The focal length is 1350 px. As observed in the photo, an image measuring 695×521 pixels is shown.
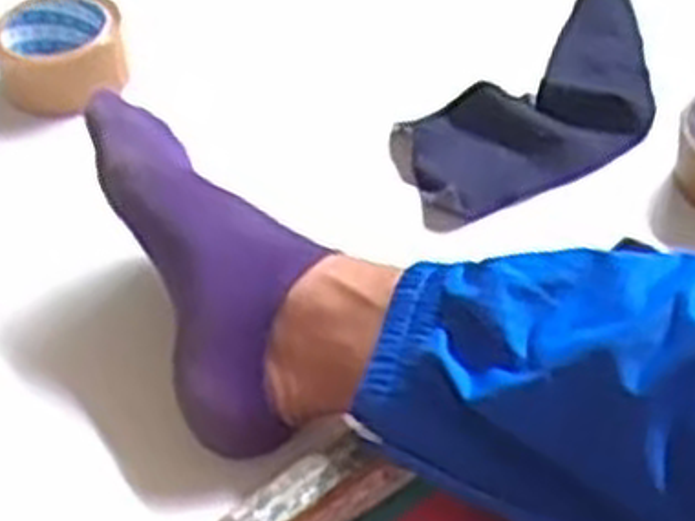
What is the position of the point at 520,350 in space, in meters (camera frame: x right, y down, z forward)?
(0.082, 0.043, 0.636)

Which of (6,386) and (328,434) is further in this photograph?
(6,386)

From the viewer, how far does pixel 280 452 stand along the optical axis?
713 millimetres

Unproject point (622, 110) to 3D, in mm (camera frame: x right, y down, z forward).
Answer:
(183, -100, 891)

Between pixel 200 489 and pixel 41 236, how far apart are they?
23.1 centimetres

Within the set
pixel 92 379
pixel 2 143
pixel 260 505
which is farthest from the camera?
pixel 2 143

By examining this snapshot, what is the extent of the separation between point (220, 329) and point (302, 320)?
51 mm

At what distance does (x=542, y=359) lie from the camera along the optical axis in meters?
0.624

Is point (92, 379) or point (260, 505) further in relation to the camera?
point (92, 379)

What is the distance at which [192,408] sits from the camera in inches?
28.81

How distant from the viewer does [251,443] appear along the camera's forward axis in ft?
2.362

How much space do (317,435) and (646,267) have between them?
0.642 ft

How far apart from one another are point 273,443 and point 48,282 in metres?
0.212

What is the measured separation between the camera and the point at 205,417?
2.386 ft

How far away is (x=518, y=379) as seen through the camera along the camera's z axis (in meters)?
0.628

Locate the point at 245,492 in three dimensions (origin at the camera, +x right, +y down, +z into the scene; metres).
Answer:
(-0.054, 0.123, 0.714)

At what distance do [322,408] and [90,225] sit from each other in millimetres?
230

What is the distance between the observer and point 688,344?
58.2cm

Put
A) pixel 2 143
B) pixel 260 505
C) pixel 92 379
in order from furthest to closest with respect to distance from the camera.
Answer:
1. pixel 2 143
2. pixel 92 379
3. pixel 260 505

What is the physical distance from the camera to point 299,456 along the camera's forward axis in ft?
2.315

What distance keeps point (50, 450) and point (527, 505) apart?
0.286 metres

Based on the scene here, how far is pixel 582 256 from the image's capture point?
0.652m
